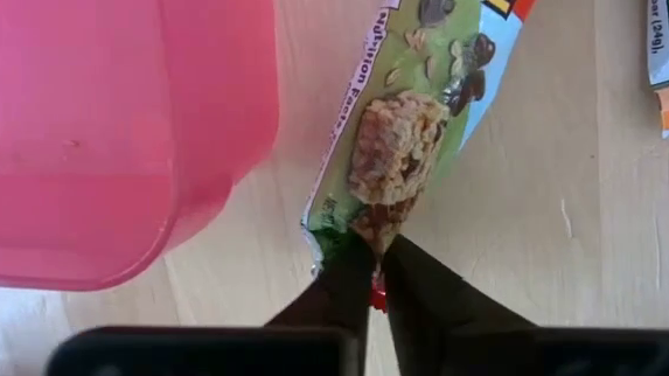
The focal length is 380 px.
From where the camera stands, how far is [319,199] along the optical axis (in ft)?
0.32

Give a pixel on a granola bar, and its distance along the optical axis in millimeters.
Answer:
(415, 124), 92 millimeters

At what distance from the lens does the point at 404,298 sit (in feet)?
0.25

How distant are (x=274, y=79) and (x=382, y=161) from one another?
55 mm

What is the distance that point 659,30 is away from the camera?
105 millimetres

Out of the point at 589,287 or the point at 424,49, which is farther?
the point at 589,287

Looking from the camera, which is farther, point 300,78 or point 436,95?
point 300,78

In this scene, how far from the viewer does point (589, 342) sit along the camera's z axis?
0.111ft

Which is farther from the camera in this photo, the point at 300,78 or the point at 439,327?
the point at 300,78

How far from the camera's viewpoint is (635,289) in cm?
12.5

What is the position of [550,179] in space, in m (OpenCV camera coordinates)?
(0.073, -0.003, 0.125)

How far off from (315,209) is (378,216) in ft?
0.05

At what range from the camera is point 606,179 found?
0.400 ft

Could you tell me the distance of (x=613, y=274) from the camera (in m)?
0.13

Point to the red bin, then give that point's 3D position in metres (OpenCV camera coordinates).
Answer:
(93, 111), at (-0.084, -0.027, 0.133)

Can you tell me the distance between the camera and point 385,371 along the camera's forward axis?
14.5cm

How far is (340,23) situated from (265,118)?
3.9 centimetres

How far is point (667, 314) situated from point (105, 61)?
20.9cm

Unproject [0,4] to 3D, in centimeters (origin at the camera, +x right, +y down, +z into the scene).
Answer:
(-11.6, -6.4, 13.2)
